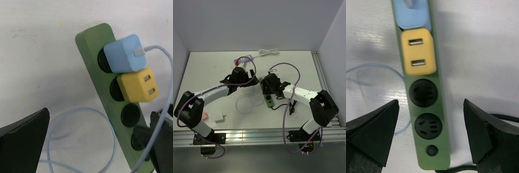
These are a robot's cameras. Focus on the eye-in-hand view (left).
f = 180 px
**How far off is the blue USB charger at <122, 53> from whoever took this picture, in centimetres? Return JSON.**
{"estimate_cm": 20.9}

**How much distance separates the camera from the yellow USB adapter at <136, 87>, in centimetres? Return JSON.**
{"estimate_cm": 21.4}

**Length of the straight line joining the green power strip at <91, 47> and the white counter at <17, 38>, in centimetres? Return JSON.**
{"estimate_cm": 8.9}

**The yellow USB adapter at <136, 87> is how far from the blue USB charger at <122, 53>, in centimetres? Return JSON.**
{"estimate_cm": 4.4}

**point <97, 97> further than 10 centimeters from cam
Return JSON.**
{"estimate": true}

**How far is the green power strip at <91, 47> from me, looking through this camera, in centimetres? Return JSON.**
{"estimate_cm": 23.4}

